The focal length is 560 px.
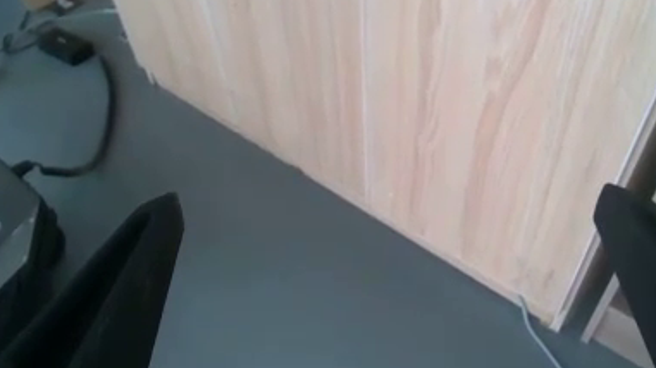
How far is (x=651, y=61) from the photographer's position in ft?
2.079

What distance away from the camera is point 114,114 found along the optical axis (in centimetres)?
143.8

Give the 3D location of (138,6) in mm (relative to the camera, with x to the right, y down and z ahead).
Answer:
(-412, -387, 1290)

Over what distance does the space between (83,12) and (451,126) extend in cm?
131.3

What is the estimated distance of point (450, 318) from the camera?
1.034 meters

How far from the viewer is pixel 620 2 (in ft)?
2.043

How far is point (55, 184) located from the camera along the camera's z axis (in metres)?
1.291

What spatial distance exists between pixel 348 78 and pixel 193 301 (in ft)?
1.665

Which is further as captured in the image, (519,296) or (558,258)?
(519,296)

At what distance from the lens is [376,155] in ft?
3.383

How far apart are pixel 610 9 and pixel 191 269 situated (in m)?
0.840

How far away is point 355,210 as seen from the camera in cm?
120.7

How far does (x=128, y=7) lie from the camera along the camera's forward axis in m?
1.324

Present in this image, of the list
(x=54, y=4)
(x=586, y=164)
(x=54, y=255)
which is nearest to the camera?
(x=586, y=164)

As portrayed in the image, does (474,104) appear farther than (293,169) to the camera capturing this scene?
No

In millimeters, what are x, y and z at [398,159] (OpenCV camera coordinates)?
(124, -41, 997)

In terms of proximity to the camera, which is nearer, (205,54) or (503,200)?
(503,200)

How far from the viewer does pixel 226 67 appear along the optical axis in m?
1.192

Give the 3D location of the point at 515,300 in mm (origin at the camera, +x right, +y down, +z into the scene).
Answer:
(346, 214, 1031)

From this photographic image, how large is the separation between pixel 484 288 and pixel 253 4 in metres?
0.668

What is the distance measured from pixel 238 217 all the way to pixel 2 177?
1.438 ft

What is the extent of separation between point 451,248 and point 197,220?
20.89 inches

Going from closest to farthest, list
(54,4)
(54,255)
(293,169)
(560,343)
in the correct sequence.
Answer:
1. (560,343)
2. (54,255)
3. (293,169)
4. (54,4)
